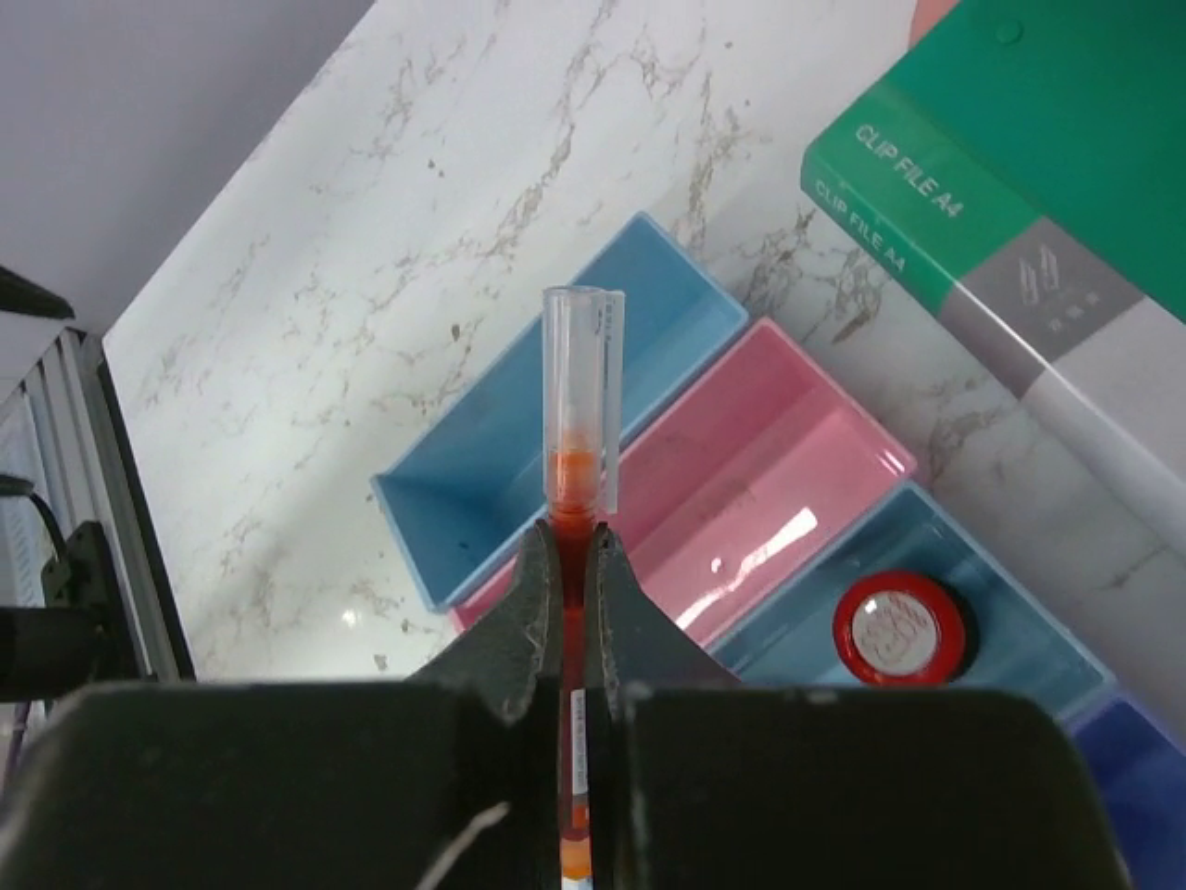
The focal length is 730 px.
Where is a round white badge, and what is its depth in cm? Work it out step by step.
Location: (895, 629)
Endpoints: (867, 661), (923, 605)
Size in the image = √((923 - 867)² + (661 - 605)²) = 79 px
Real size ≈ 2.3 cm
Depth = focal length × real size / size in the image = 730 × 2.3 / 79 = 21.3 cm
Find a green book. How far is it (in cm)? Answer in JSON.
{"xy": [1007, 171], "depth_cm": 25.0}
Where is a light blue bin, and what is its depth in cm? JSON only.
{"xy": [464, 492], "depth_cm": 36.0}
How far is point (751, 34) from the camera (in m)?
0.370
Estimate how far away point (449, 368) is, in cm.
41.9
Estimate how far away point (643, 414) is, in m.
0.266
